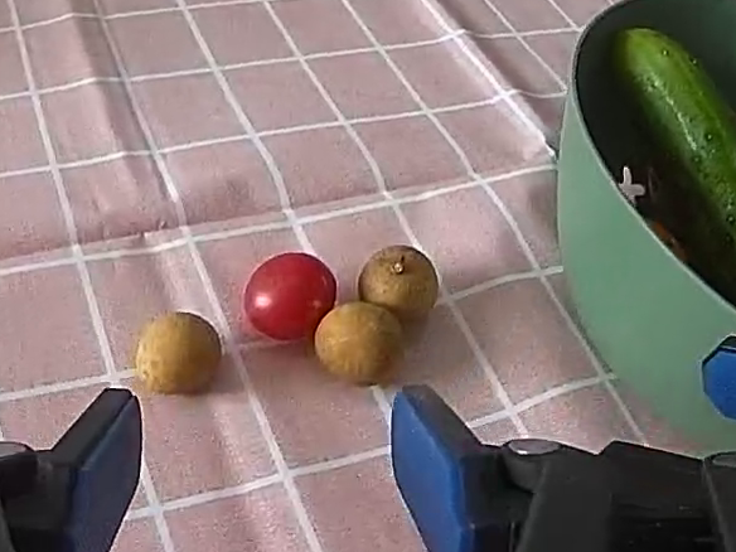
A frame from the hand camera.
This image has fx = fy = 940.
**Question:** If you convert top-origin pixel y to y-up coordinates using y' = height - y, which has the larger y', the cucumber at (x=701, y=174) or the red tomato at (x=291, y=294)?
**Answer:** the cucumber

**Question:** A crop window is centered on the red tomato at (x=291, y=294). To re-center it on the cucumber at (x=701, y=174), which way should it slide, left or right?
**Answer:** right

**Question:** Would the claim 'the red tomato at (x=291, y=294) sits to the left of the cucumber at (x=701, y=174) from the camera's view' be a mistake?
**Answer:** no

